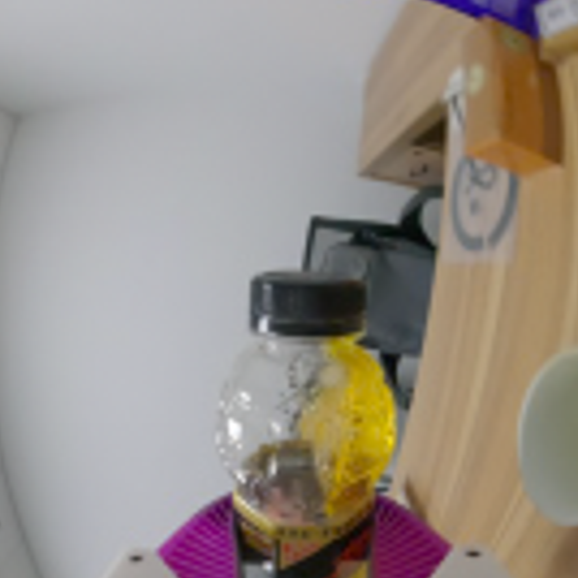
The distance between the lens and the spot at 101,476 is 1.69 m.
The depth of the worktop at 511,304 is 0.34 m.
The worktop at 511,304 and the spot at 429,62 sit about 0.56 m from each other.
The camera is separated from the spot at 429,62 by 0.62 m.
